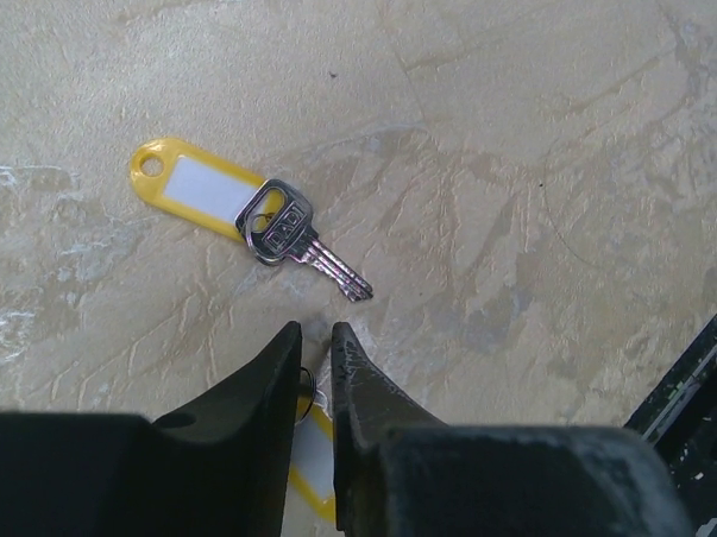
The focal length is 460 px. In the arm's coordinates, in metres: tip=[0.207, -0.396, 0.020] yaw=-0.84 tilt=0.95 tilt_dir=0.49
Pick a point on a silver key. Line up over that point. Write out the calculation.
Silver key: at (287, 237)
Going straight down, the gripper lands at: (311, 331)
Gap right in the picture ≈ -0.010 m
Gap up in the picture ≈ 0.031 m
Picture right, in the arm's axes = (cos(yaw), sin(yaw)) = (cos(-0.84), sin(-0.84)) = (0.667, -0.745)
Picture up, in the arm's axes = (-sin(yaw), cos(yaw)) = (0.745, 0.667)
Move = gap right × picture right + gap up × picture up = -0.010 × (0.667, -0.745) + 0.031 × (0.745, 0.667) = (0.016, 0.028) m
New position = tip + move = (0.207, -0.396) + (0.016, 0.028) = (0.223, -0.368) m
Length of the move = √(0.016² + 0.028²) = 0.032 m
Lined up before the move (within 0.02 m)? 0.032 ≥ 0.02, so no
